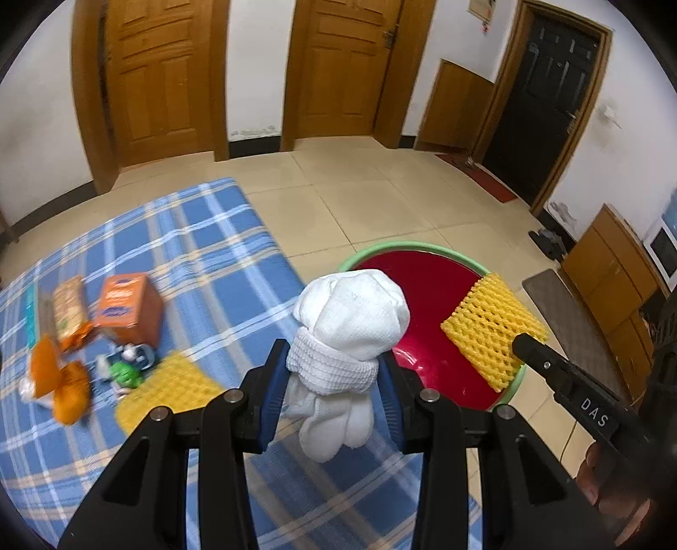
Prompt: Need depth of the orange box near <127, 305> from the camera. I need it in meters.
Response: around 0.15 meters

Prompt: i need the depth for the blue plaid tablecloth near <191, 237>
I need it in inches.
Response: around 10 inches

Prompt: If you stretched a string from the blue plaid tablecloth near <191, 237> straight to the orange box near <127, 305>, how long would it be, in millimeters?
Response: around 129 millimeters

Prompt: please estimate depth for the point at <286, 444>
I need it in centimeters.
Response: around 15 centimeters

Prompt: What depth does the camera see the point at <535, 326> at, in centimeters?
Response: around 17 centimeters

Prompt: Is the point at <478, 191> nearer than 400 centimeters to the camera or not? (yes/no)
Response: yes

